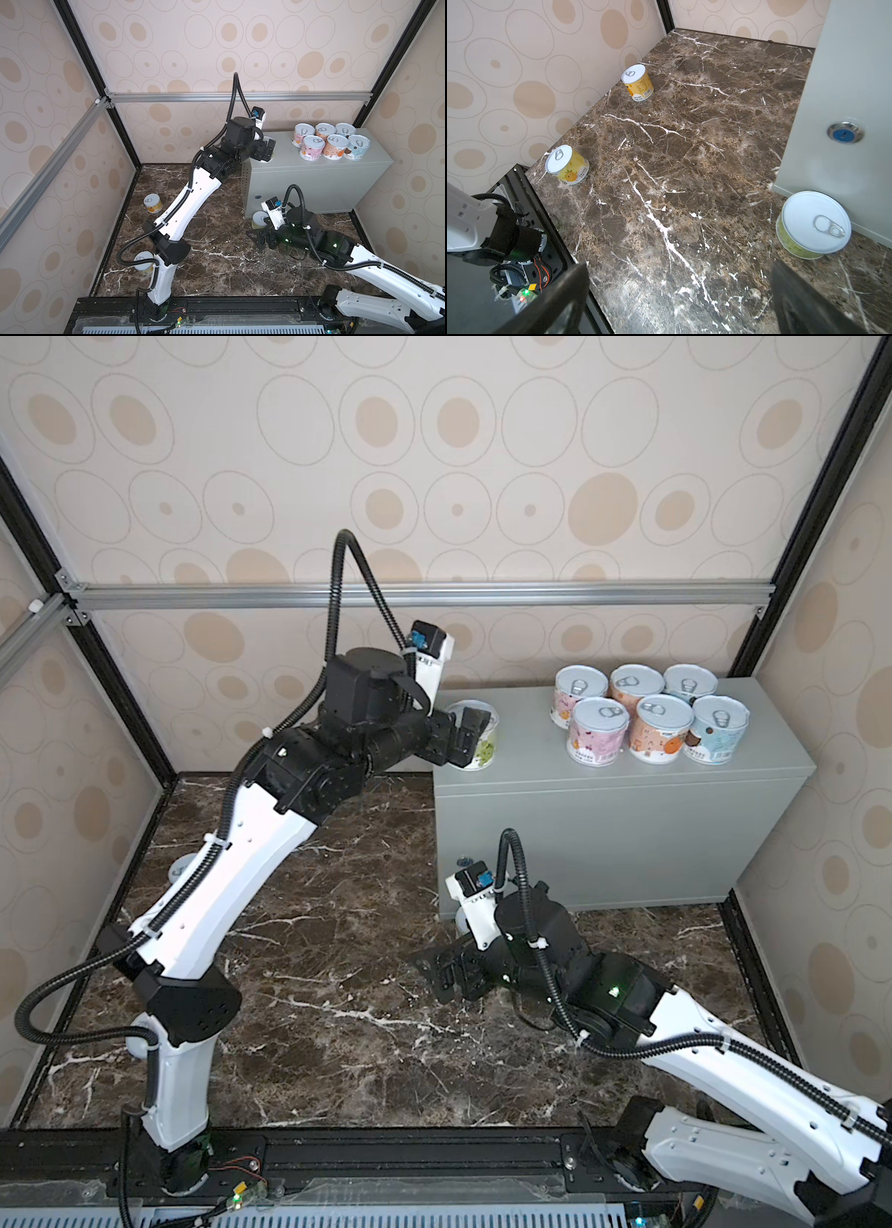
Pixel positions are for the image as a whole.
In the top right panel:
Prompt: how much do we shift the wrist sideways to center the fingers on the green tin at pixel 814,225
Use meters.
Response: right 0.177 meters

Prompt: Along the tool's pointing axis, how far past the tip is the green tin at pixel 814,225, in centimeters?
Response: 11.9 centimeters

